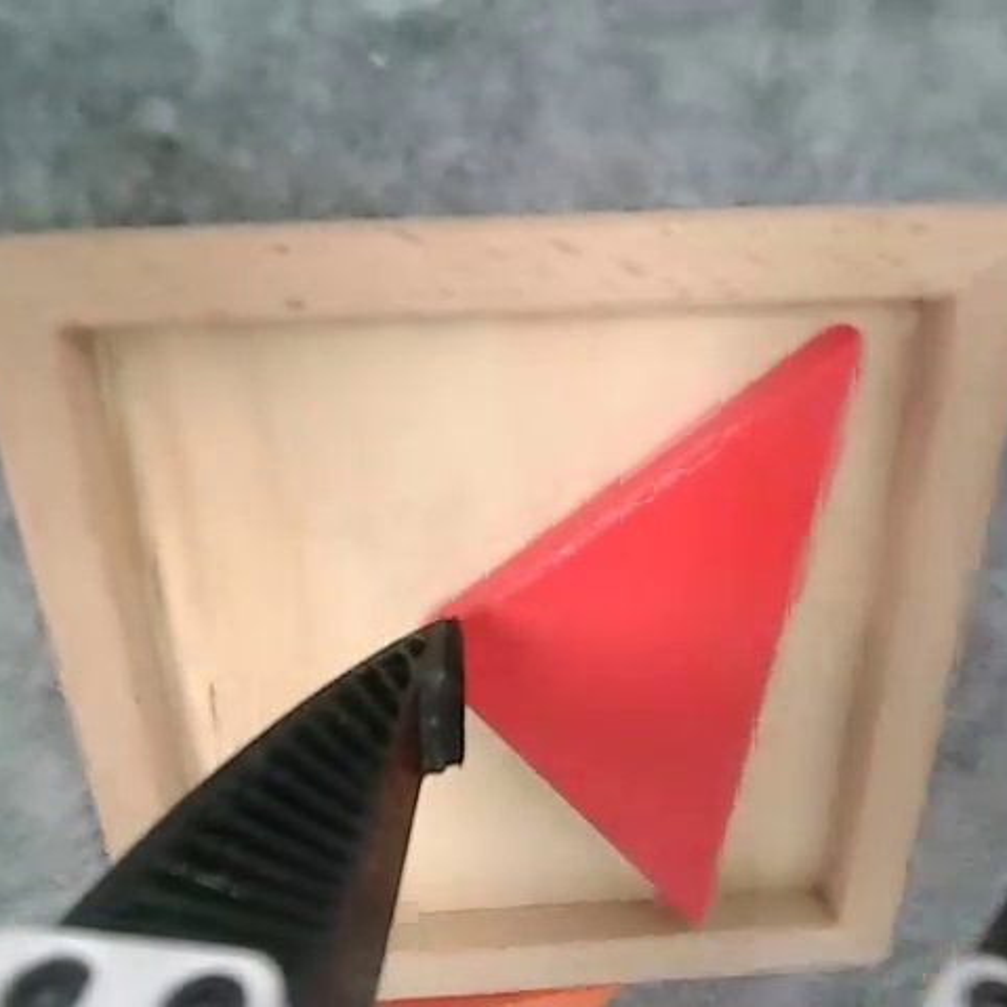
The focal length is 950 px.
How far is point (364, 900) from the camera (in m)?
0.088
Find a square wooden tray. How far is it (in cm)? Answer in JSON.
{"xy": [38, 526], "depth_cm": 11.7}
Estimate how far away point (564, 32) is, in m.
0.107
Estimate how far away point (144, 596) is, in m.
0.125
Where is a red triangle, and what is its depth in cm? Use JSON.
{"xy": [667, 631], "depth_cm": 13.0}
